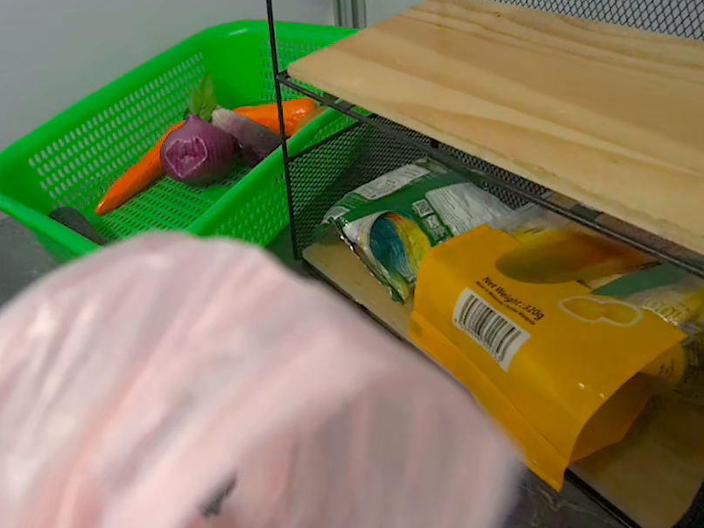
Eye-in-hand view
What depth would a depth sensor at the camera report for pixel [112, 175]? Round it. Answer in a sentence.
Along the camera's viewing axis, pixel [112, 175] is 59 centimetres out.
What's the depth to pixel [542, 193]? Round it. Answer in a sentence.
Pixel [542, 193] has a depth from the camera of 29 centimetres.
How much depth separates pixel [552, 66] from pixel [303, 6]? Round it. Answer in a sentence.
Pixel [303, 6] is more remote from the camera than pixel [552, 66] by 41 centimetres.
